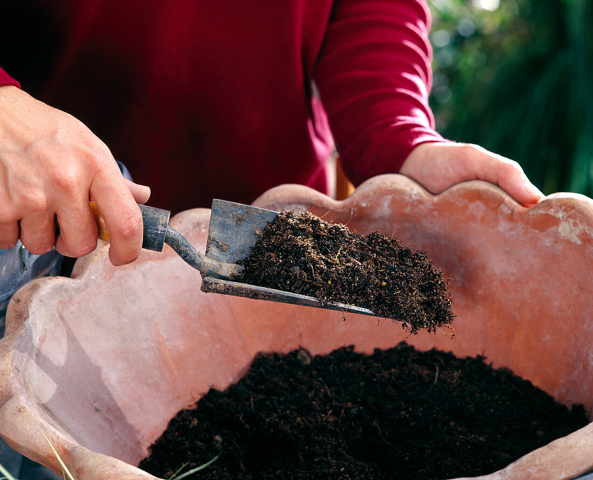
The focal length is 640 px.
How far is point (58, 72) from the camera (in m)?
0.518
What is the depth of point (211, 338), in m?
0.493
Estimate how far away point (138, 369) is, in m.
0.453
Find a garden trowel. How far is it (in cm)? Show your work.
Pixel: (221, 249)
Edge pixels: (90, 202), (371, 311)
Size in the image = √((371 − 90)² + (311 − 202)²) = 301 px
Actual size ≈ 20.5 cm
Distance from the camera = focal length × actual size / size in the image = 640 × 20.5 / 301 = 43.6 cm
